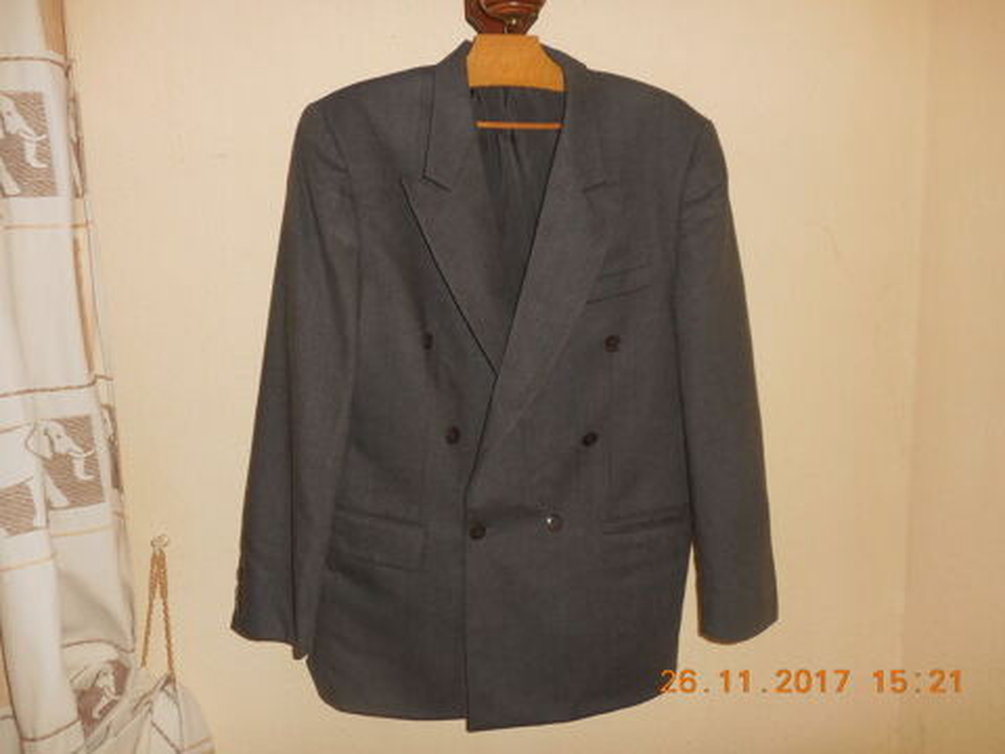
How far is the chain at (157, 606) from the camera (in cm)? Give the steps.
Edges: (158, 535), (167, 677)
Physical size ~ 19.0 cm
Size in the image = sqrt((167 - 158)**2 + (677 - 535)**2) = 142 px
Focal length ~ 730 px
Distance from the camera = focal length * physical size / size in the image = 730 * 19.0 / 142 = 97.7 cm
